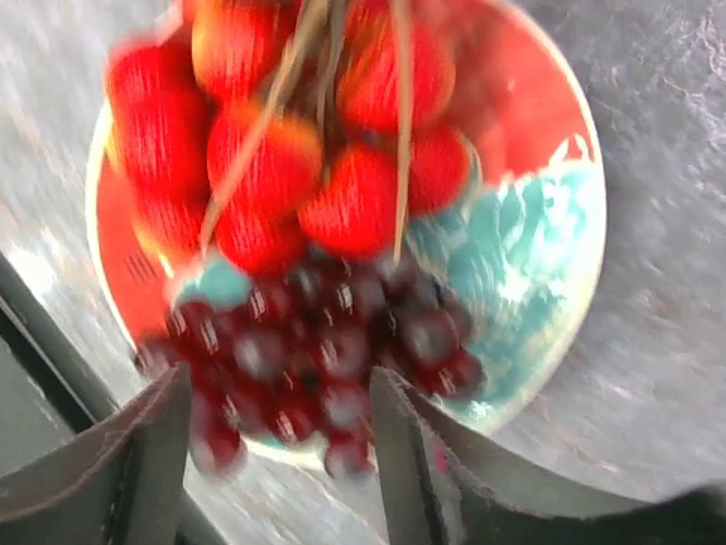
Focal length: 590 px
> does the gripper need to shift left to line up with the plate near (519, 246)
Nope
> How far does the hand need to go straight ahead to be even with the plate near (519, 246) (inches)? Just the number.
3.6
